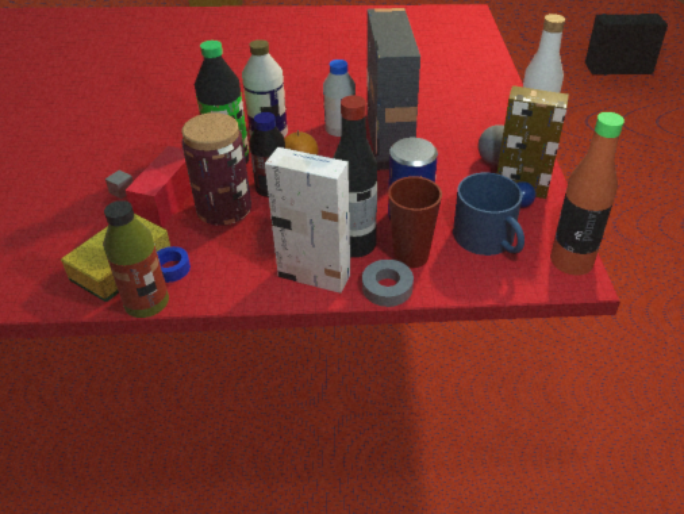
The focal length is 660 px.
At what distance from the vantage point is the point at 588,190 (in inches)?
31.06

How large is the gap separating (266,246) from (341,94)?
1.000 feet

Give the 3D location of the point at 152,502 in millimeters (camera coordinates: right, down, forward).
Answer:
(-444, 573, 1657)

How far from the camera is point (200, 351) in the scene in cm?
196.9

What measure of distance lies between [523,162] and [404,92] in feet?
0.680

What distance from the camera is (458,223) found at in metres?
0.913

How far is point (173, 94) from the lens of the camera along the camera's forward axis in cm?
124.6

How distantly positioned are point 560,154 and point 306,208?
207.6cm

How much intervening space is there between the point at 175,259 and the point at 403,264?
31.1 cm

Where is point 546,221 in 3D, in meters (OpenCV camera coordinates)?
(0.304, -0.053, 0.965)

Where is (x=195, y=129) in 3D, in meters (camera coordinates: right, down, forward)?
(-0.196, -0.172, 0.894)

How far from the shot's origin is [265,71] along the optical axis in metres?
1.042

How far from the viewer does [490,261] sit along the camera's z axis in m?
0.908

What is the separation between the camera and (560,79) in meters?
0.990

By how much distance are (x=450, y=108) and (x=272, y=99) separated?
0.337 metres

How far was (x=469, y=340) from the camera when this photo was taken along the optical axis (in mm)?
1963

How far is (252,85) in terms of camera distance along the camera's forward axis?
105.3 centimetres

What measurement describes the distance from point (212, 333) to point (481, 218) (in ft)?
4.269
